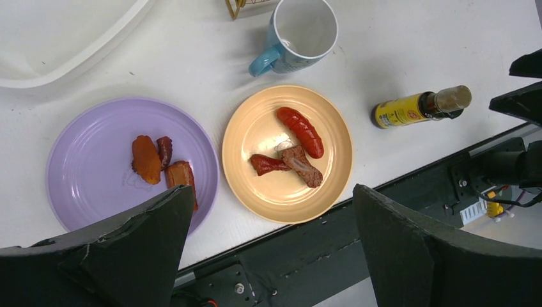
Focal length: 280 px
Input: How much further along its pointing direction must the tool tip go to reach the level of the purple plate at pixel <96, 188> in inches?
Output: 4.3
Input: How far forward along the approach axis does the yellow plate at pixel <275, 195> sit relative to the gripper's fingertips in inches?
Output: 5.4
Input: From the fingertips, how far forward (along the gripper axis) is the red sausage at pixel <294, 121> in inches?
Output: 8.4
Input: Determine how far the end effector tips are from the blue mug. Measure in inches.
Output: 11.9
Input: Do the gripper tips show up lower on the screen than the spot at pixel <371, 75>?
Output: yes
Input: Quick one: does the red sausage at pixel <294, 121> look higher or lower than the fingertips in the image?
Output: higher
